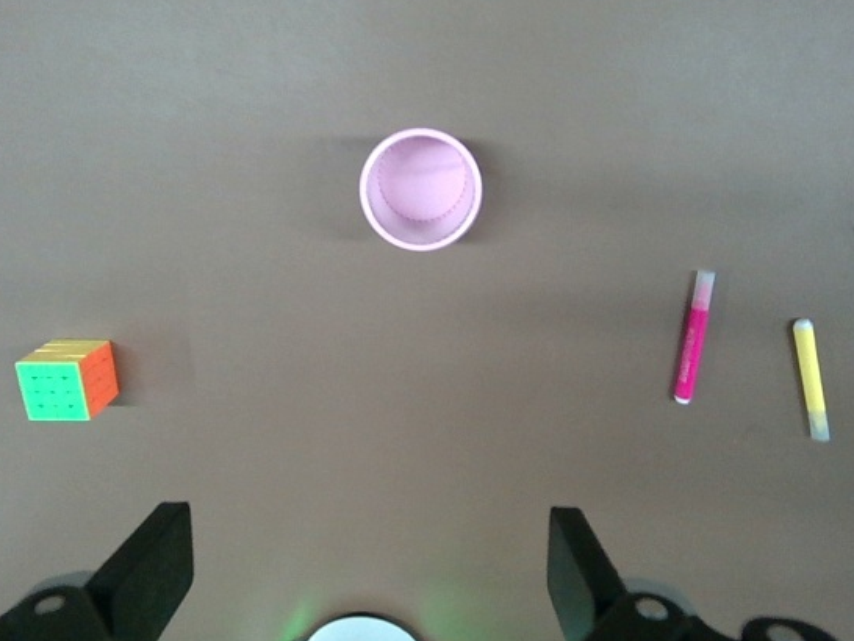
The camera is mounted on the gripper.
what's the forward distance to the pink cup from the fingertips along the gripper's pointing direction
Report lengths in cm.

38.5

to reach the pink cup do the jaws go right?

yes

Is the pink cup higher or lower than the gripper's aim point in the wrist camera, and by what distance (cm)?

14.2 up

